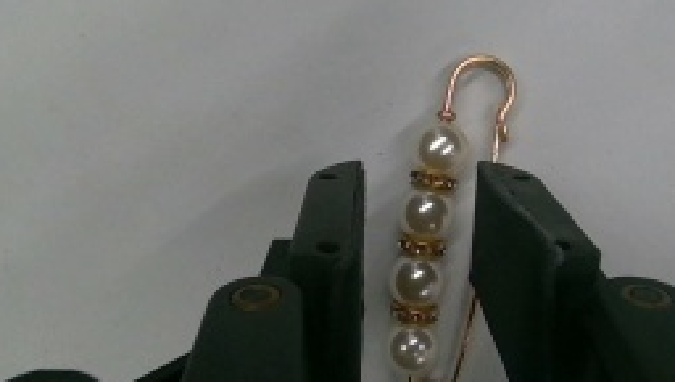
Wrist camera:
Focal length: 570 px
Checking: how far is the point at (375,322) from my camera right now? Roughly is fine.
12 cm
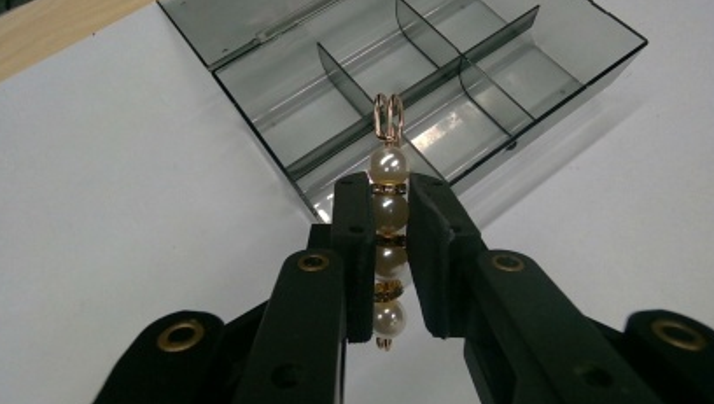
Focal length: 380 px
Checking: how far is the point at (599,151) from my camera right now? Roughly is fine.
21 cm
